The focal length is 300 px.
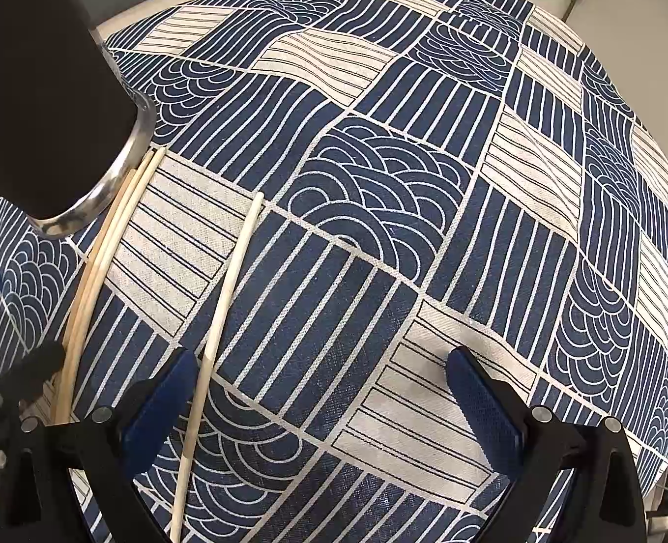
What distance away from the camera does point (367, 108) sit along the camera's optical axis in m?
0.15

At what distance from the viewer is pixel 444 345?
118 millimetres

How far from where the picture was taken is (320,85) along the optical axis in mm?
153

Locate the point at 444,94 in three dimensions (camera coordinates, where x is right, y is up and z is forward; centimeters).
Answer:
(7.0, 10.9, 15.6)

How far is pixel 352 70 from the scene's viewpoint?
0.519 feet

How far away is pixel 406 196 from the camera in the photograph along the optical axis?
0.14m

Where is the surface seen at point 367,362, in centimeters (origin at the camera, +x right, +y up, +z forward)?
(1.4, -3.6, 11.5)

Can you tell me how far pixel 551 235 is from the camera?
134 millimetres

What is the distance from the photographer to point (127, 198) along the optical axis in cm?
12.8

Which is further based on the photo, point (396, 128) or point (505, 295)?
point (396, 128)

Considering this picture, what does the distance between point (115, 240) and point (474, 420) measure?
175 millimetres

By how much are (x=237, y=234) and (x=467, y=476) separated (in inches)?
5.93

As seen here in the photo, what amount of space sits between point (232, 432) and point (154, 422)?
0.04 meters

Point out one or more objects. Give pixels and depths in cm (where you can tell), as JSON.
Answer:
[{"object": "cup", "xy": [24, 76]}, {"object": "single chopstick", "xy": [220, 317], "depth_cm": 11.7}]

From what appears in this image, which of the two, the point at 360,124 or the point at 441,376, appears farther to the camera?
the point at 360,124

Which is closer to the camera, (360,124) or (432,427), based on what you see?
(432,427)

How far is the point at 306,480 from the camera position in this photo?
0.332ft

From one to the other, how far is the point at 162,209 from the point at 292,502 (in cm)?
14.8
